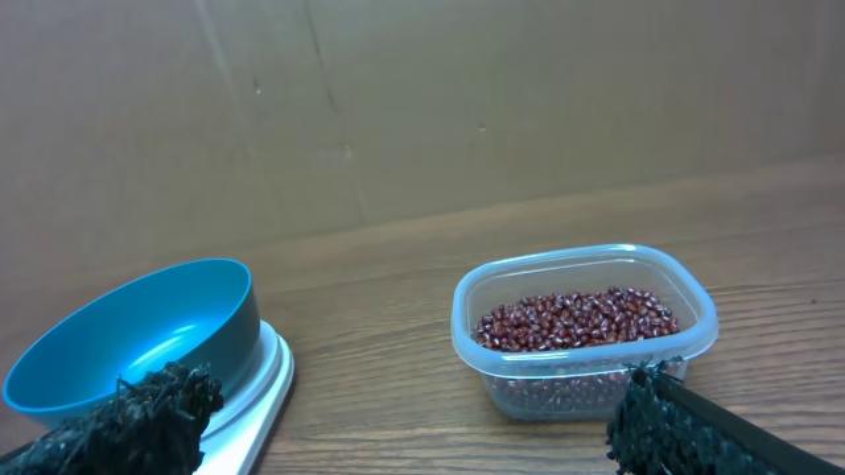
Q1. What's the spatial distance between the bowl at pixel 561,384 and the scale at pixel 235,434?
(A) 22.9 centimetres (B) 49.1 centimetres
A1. A

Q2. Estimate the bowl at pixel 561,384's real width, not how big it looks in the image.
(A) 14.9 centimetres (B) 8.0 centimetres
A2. A

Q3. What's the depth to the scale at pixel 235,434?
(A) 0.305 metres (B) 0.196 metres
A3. A

